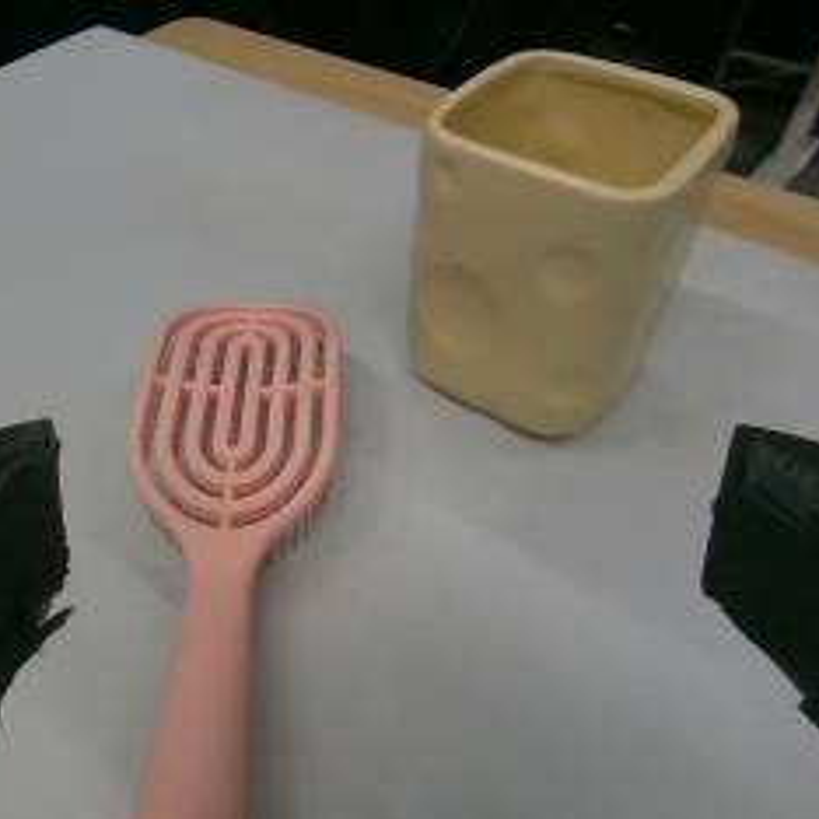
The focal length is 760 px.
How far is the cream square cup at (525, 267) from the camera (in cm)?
27.1
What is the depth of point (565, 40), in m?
1.858
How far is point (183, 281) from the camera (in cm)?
37.1
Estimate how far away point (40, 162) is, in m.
0.452
